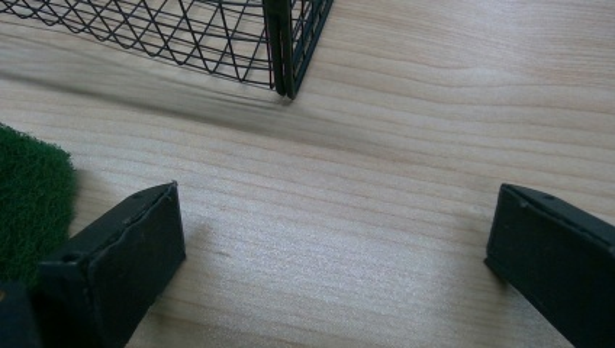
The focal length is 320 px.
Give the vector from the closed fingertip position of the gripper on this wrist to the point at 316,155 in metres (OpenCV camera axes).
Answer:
(-0.005, -0.015, -0.001)

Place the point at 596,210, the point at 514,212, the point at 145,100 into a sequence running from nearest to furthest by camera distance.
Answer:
1. the point at 514,212
2. the point at 596,210
3. the point at 145,100

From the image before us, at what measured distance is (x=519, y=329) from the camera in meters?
0.087

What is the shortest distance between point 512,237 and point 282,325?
0.064m

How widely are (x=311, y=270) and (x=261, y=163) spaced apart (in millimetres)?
40

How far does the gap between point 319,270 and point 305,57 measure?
3.36 inches

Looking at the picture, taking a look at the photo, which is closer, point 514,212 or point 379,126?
point 514,212

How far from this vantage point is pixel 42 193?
0.089 metres

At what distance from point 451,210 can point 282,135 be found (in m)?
0.063

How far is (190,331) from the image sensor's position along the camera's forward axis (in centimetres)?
8.7

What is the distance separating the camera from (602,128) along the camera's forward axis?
11.6 centimetres

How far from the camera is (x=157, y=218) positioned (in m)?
0.074

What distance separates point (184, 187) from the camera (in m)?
0.106

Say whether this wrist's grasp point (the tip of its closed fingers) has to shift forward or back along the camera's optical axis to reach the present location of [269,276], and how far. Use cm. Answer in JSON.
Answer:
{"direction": "back", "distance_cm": 1.9}

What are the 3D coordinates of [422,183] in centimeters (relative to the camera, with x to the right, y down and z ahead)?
(3.9, 0.3, 10.6)

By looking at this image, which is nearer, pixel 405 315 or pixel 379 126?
pixel 405 315

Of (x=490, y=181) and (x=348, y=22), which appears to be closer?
(x=490, y=181)

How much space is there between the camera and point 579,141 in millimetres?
113

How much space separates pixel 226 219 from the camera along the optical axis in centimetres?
10.1

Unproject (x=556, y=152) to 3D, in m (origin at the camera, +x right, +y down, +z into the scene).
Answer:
(0.089, -0.008, 0.111)

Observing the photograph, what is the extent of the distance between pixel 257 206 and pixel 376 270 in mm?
42

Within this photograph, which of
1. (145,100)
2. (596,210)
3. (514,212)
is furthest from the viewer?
(145,100)

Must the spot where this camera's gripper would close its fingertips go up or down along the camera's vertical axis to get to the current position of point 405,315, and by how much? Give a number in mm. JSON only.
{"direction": "down", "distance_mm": 31}

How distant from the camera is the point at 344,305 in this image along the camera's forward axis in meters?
0.090

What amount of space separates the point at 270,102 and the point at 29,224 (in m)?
0.082

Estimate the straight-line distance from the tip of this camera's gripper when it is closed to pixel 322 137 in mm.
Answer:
22

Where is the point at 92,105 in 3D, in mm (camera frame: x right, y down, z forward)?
(-83, -27, 121)
